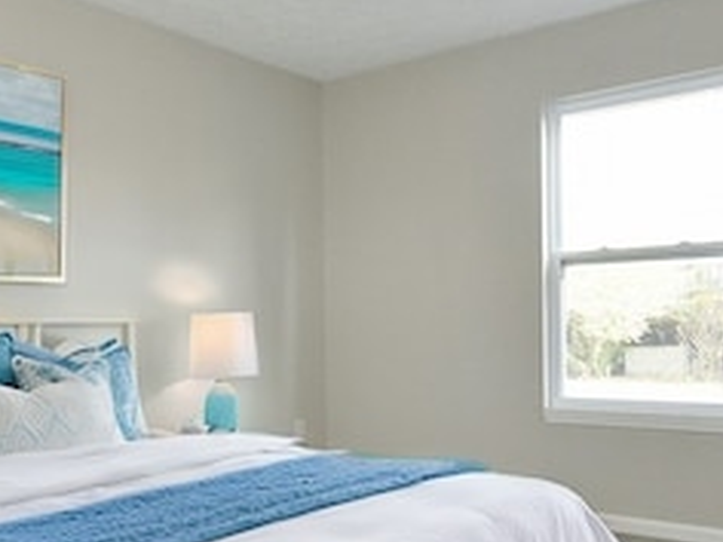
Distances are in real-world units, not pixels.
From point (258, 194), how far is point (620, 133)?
193cm

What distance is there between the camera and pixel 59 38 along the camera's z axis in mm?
3883

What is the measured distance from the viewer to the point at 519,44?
471 cm

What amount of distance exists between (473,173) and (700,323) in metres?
1.40

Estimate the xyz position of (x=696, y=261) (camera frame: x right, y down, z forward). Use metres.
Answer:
(1.55, -0.03, 4.22)

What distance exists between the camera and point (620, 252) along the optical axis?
4416mm

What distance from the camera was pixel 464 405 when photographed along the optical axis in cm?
480

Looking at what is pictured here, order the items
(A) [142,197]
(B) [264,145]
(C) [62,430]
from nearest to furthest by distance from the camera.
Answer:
(C) [62,430]
(A) [142,197]
(B) [264,145]

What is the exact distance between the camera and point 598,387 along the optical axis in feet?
14.6

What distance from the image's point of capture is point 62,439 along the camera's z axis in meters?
2.80

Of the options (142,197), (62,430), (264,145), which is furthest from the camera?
(264,145)

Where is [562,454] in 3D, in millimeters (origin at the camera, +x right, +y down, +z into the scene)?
(1004, 947, 4468)

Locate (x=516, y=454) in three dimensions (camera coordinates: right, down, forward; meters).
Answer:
(0.80, 0.98, 4.60)

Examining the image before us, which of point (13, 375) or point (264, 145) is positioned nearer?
point (13, 375)

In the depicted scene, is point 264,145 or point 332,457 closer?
point 332,457

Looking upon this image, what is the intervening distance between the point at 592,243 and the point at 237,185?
1907 millimetres

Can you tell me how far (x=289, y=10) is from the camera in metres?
4.22

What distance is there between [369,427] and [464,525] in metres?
3.09

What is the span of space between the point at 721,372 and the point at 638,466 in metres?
0.59

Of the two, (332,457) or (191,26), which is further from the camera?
(191,26)

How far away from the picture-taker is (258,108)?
498cm

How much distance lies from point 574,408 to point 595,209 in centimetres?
101

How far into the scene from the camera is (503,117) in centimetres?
474
